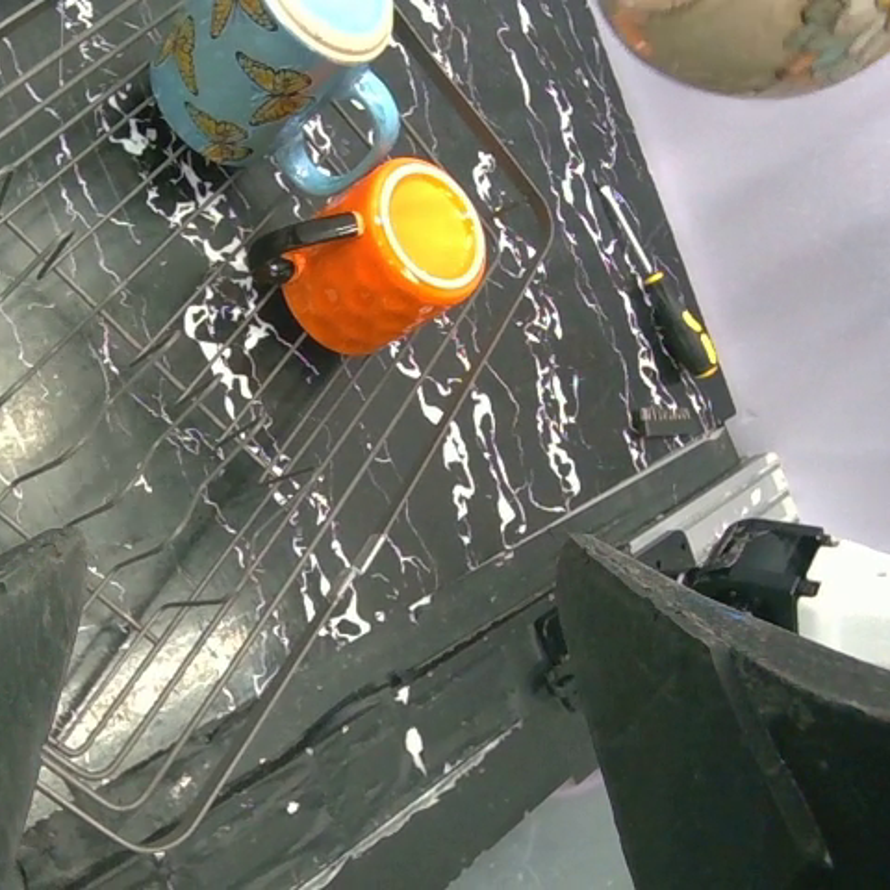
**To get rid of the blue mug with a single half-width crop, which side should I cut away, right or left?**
Left

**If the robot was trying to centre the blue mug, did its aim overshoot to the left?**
No

